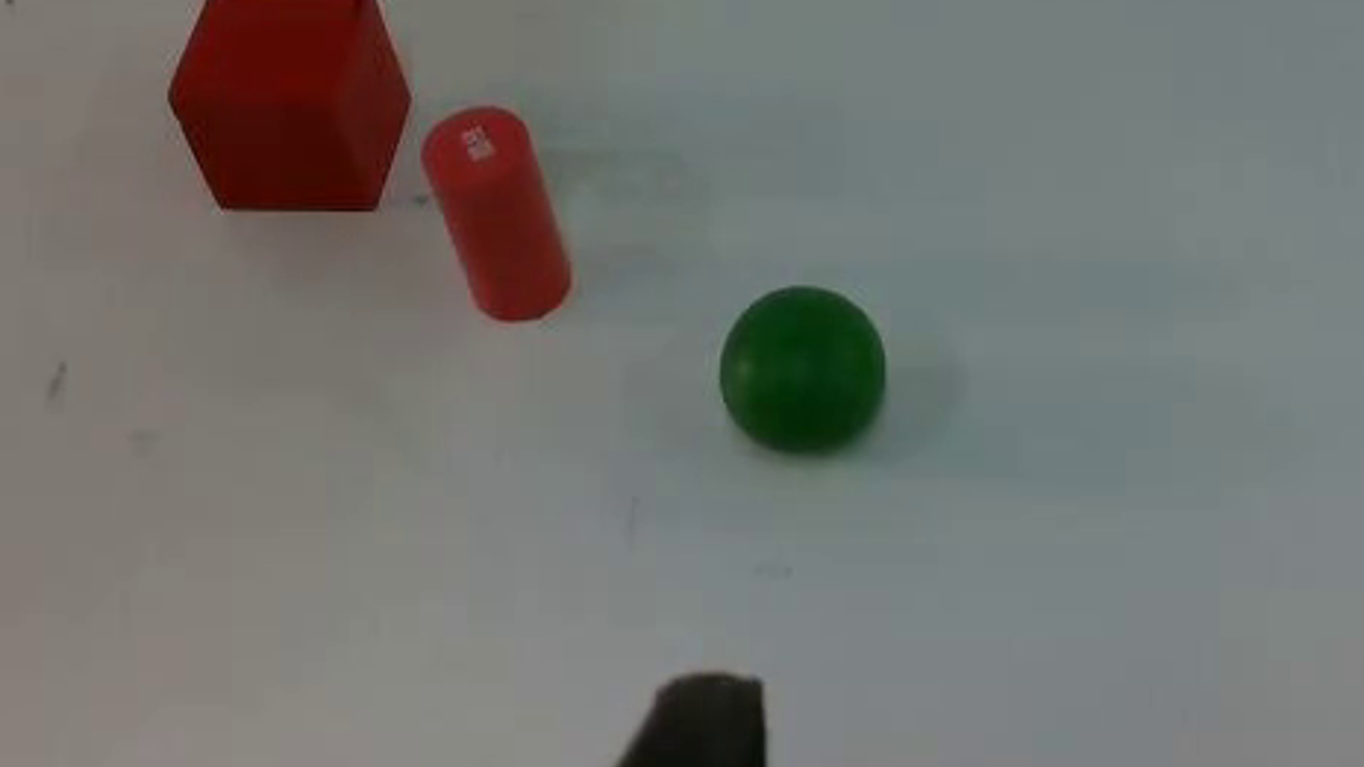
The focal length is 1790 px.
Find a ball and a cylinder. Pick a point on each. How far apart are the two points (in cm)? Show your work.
Ball: pixel (801, 371), depth ≈ 45.3 cm
Cylinder: pixel (498, 213), depth ≈ 47.8 cm
Difference in the image plane ≈ 9.1 cm
Depth difference = 47.8 - 45.3 = 2.5 cm
Distance = √(difference in the image plane² + depth difference²) = √(9.1² + 2.5²) = 9.4 cm
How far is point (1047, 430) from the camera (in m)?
0.48
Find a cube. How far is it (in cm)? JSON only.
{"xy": [289, 92], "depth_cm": 50.5}
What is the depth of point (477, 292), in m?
0.51
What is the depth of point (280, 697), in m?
0.44
